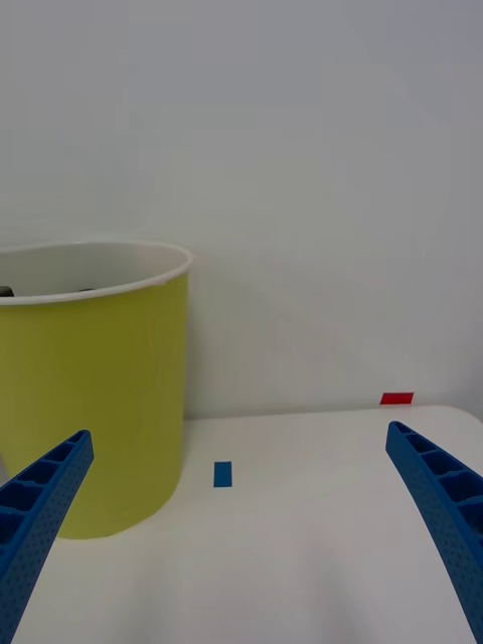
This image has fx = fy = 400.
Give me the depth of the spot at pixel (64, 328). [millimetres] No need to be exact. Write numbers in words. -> two hundred fifty millimetres
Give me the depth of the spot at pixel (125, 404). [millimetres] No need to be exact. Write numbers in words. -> two hundred ninety-eight millimetres
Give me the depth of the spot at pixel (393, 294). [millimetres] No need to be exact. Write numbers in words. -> four hundred seventy-seven millimetres
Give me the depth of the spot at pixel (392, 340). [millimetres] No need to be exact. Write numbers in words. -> five hundred two millimetres
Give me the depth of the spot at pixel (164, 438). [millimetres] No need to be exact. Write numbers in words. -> three hundred forty-eight millimetres
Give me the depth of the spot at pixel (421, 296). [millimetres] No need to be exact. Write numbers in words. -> four hundred eighty-two millimetres
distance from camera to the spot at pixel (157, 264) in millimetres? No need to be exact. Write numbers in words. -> three hundred ninety-eight millimetres
